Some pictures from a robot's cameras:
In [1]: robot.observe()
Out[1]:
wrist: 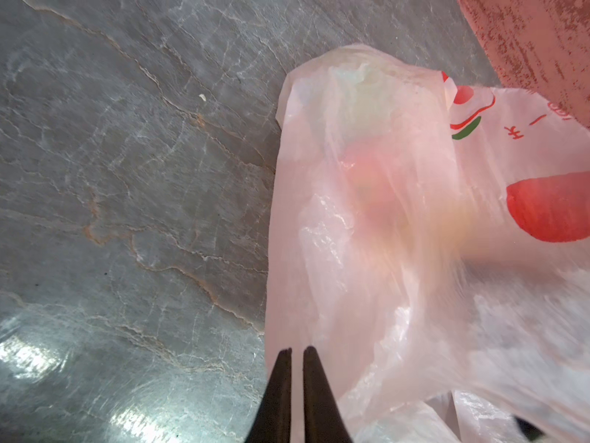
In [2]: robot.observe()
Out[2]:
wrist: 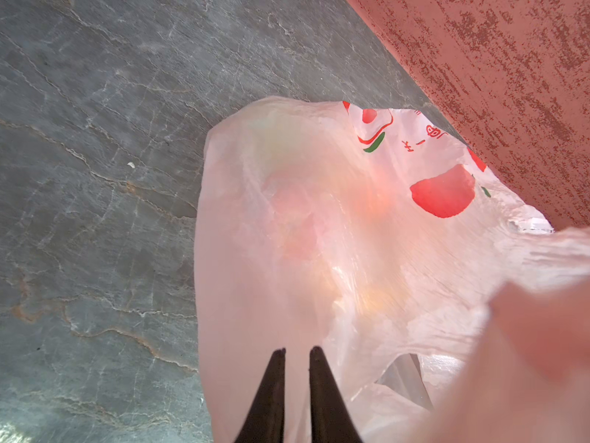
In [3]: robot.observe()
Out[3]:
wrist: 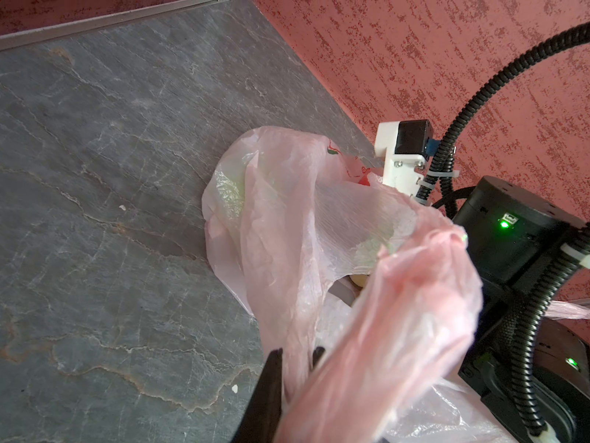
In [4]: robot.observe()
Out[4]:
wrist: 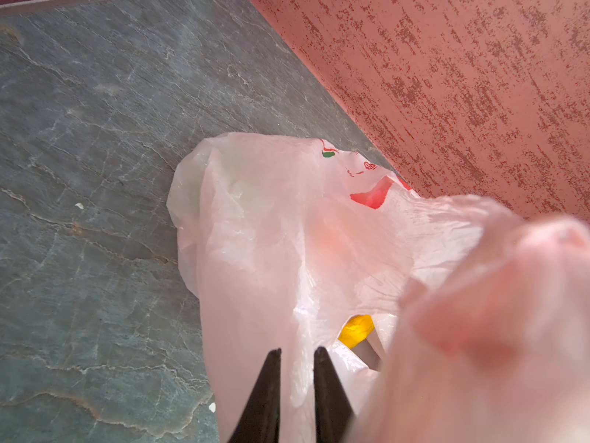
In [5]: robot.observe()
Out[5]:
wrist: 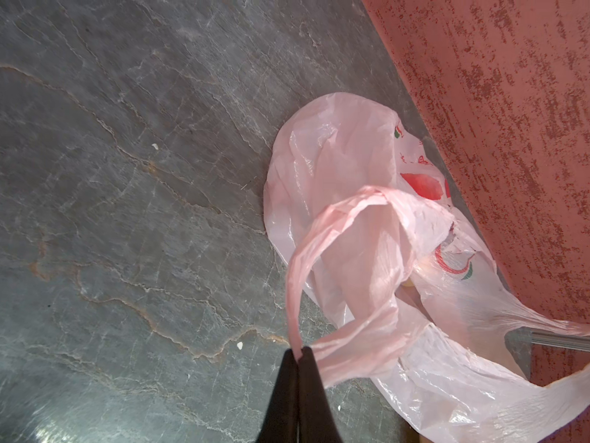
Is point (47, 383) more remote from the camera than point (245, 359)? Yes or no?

No.

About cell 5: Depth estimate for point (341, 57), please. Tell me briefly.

About 40.8 centimetres.

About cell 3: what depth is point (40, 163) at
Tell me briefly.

Somewhere near 21.1 centimetres.

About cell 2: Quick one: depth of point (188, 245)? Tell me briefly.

22.1 centimetres from the camera.

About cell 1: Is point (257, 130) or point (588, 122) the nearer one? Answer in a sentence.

Point (257, 130) is closer to the camera.

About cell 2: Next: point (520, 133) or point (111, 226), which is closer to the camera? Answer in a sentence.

Point (111, 226) is closer.

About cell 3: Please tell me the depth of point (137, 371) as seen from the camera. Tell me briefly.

19.9 centimetres.

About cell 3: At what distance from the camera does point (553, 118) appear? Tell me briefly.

Maybe 47.5 centimetres.

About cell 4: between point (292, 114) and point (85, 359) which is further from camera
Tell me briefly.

Point (292, 114), by depth.

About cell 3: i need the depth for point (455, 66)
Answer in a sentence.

It's about 48.1 centimetres away.

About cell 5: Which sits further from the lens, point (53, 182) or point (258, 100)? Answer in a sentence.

I think point (258, 100).

